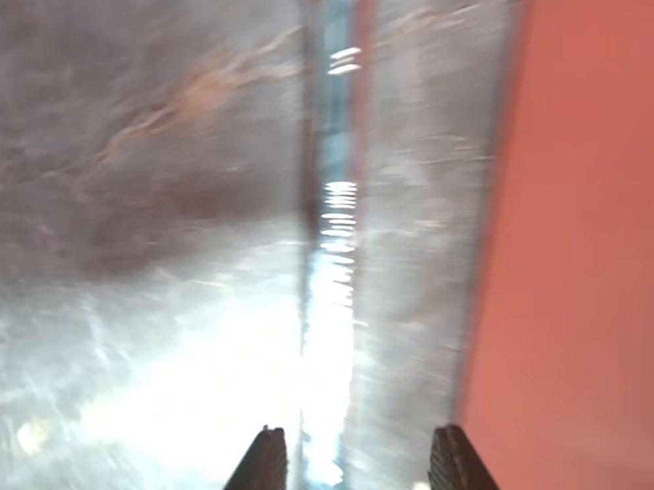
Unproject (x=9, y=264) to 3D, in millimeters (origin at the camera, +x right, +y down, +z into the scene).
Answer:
(-81, 4, 122)

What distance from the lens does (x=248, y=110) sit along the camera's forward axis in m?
0.127

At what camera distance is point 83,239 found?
12.5 cm

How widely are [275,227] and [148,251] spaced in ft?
0.118

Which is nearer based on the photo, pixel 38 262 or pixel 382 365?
pixel 38 262

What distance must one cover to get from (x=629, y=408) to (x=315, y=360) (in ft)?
0.298

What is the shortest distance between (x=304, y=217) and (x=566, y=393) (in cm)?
8.8

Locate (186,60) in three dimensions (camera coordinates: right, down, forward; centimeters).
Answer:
(-3.8, -4.7, 12.0)

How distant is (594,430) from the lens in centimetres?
11.1

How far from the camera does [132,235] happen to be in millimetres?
128

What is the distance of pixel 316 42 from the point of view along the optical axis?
0.127 meters

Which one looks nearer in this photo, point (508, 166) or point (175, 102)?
point (175, 102)

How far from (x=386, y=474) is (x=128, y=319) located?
11.1cm

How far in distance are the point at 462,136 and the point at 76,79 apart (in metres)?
0.117

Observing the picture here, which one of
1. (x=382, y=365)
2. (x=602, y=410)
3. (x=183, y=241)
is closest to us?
(x=602, y=410)

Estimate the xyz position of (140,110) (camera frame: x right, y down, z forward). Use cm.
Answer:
(-4.9, -3.4, 12.0)

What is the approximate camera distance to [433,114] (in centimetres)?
14.5

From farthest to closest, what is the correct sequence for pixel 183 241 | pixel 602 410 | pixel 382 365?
pixel 382 365, pixel 183 241, pixel 602 410

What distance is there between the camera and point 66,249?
0.409ft

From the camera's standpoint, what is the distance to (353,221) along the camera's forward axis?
0.147 metres

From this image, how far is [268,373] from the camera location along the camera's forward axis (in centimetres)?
15.2

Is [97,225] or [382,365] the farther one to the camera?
[382,365]
